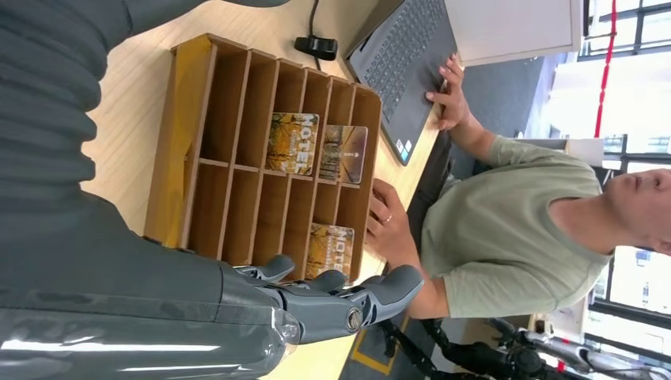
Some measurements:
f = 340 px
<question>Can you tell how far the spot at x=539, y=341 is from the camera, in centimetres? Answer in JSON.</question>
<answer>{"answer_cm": 179.4}</answer>
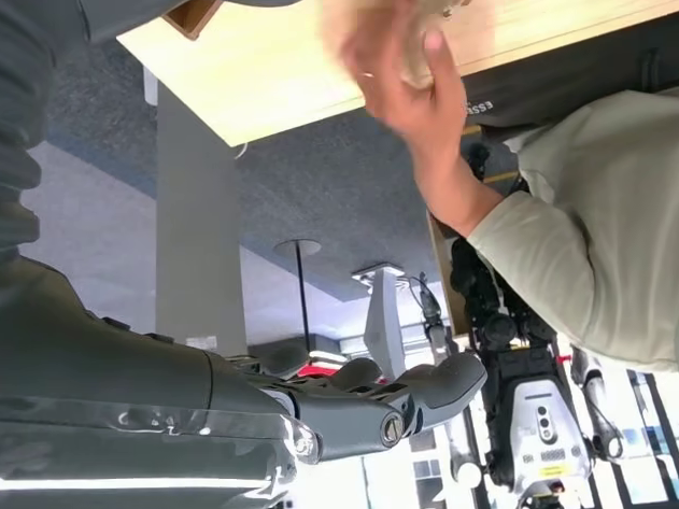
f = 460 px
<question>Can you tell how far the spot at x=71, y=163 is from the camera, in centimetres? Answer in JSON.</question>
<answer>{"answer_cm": 174.0}</answer>
